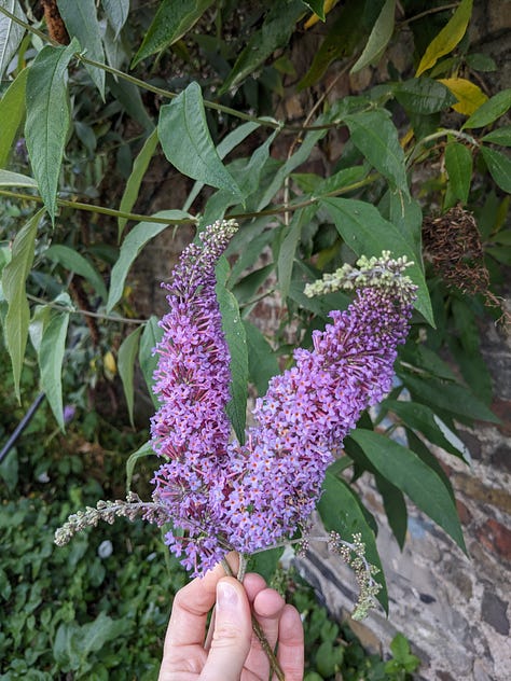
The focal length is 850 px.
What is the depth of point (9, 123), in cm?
52.9
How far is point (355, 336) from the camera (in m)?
0.429
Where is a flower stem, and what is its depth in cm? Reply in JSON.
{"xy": [256, 623], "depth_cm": 50.0}
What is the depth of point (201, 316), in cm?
44.8
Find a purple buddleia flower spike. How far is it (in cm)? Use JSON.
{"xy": [193, 402], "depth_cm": 44.1}
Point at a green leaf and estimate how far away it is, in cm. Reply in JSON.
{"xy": [235, 350], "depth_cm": 47.4}
